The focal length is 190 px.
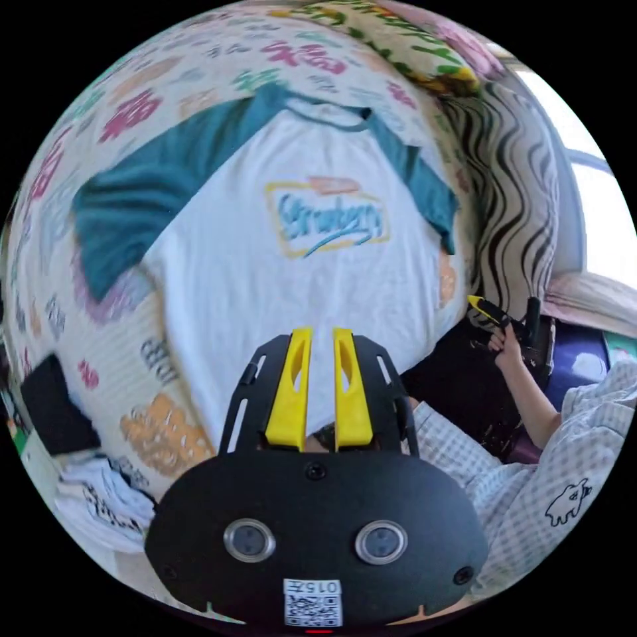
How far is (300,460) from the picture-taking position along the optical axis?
48mm

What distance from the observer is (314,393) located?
0.323 m
